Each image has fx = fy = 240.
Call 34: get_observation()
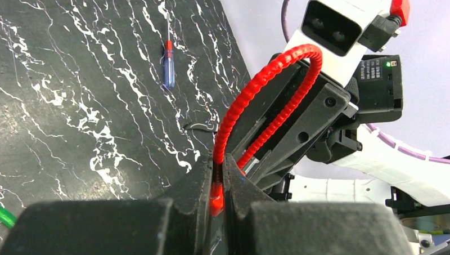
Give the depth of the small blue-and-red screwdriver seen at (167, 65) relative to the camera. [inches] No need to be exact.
20

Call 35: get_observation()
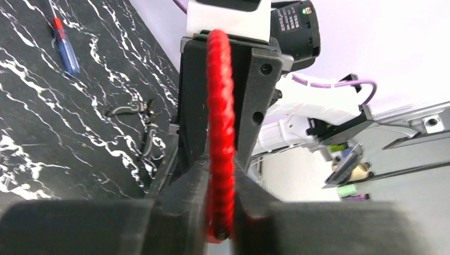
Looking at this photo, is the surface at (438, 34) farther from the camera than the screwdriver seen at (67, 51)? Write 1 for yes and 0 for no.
1

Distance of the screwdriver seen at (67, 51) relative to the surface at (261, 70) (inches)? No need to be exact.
16

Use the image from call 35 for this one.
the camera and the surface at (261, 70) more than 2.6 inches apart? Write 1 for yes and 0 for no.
1

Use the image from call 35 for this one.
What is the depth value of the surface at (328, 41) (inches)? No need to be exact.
27

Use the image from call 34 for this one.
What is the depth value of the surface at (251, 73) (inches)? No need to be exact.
31

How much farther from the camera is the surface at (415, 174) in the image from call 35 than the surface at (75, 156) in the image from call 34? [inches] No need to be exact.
95

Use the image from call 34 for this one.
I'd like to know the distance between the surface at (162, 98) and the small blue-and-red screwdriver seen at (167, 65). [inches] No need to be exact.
3

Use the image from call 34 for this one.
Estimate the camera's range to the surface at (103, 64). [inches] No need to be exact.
16

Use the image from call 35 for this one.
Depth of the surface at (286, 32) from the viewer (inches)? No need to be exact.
9

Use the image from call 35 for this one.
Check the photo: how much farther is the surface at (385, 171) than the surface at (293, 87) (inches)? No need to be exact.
101

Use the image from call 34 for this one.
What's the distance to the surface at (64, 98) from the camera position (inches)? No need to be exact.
14

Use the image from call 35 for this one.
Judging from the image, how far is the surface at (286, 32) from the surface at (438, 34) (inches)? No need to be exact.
26

